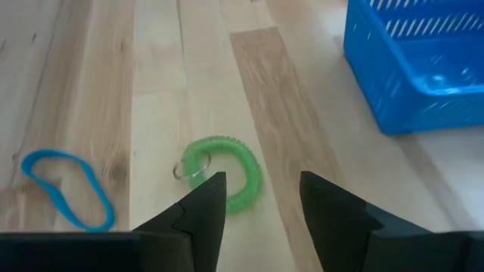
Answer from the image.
The horizontal and vertical correction to target the blue basket at 414,38 is 135mm to the right and 65mm up.
Moving straight along its axis, the tool tip reaches the level of the blue basket at 414,38 after 127mm.
